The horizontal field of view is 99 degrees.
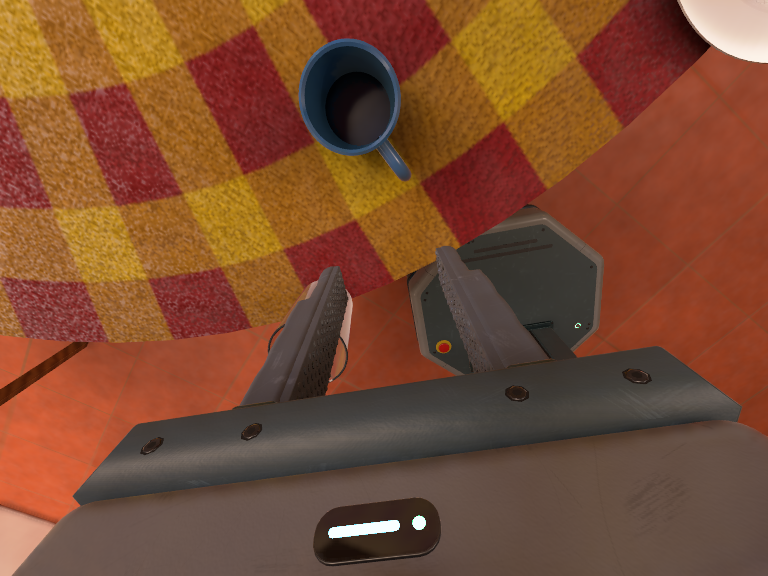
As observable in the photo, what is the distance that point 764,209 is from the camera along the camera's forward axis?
110.3 centimetres

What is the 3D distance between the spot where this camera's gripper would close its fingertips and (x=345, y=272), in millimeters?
162

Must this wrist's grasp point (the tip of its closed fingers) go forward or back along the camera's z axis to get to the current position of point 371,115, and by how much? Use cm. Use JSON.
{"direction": "forward", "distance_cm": 8.7}

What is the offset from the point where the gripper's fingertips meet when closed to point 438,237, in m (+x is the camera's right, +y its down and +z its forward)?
(0.053, -0.045, 0.139)

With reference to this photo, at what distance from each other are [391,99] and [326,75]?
0.053 m

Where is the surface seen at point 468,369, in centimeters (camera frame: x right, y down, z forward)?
(27.1, 26.1, 105.4)

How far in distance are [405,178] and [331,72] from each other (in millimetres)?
100

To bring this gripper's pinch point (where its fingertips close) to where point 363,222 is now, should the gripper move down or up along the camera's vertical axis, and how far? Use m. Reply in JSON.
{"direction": "up", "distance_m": 0.059}

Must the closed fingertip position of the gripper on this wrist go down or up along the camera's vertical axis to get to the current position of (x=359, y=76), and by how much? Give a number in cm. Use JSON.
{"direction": "up", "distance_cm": 17.3}

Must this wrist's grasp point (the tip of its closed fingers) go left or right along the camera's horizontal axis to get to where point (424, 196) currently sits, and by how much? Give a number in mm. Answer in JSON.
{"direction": "right", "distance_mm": 37}

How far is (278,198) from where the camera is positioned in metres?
0.331

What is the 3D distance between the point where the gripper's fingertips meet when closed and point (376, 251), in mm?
149

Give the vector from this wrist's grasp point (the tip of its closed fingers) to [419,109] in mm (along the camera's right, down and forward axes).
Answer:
(28, -153, 90)

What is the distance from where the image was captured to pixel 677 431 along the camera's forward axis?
0.054m

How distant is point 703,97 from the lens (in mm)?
971

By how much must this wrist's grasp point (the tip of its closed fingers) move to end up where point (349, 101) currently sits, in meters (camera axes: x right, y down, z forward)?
(-0.035, -0.156, 0.083)

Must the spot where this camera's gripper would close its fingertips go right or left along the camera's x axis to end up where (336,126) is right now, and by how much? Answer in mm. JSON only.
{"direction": "left", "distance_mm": 47}

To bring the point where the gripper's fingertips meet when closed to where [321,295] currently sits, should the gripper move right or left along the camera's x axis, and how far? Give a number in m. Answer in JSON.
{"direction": "left", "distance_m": 0.035}

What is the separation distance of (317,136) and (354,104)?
82 millimetres

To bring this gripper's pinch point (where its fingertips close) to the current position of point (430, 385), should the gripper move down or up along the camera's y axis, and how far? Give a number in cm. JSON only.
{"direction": "down", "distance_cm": 3.1}
